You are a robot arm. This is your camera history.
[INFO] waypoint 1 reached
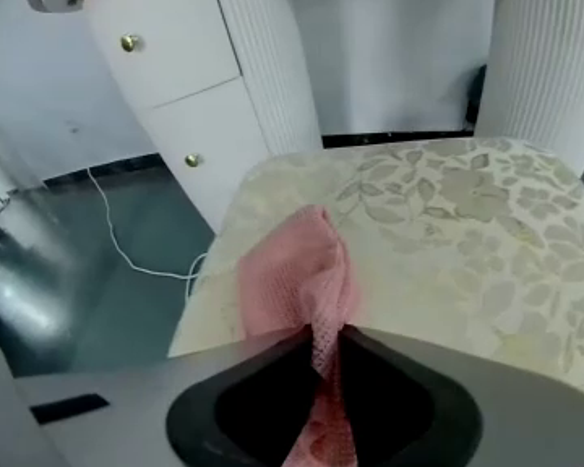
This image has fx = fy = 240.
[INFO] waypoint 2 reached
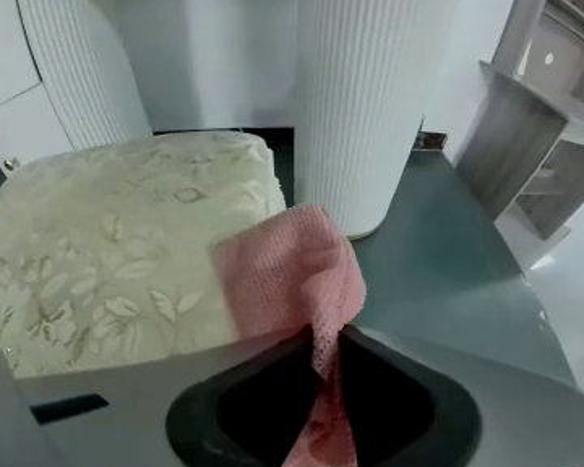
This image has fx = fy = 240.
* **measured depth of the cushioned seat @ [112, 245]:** 14.9 cm.
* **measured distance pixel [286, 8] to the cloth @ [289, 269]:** 81.0 cm.
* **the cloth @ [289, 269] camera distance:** 13.0 cm.
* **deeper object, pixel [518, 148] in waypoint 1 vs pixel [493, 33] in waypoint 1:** Pixel [493, 33] in waypoint 1.
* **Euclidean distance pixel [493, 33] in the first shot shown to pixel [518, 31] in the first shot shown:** 8.8 cm.
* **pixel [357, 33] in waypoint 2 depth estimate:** 28.2 cm.
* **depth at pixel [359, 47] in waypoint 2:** 29.8 cm.
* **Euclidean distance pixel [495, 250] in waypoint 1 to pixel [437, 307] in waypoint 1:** 5.5 cm.
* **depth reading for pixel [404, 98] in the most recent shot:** 35.1 cm.
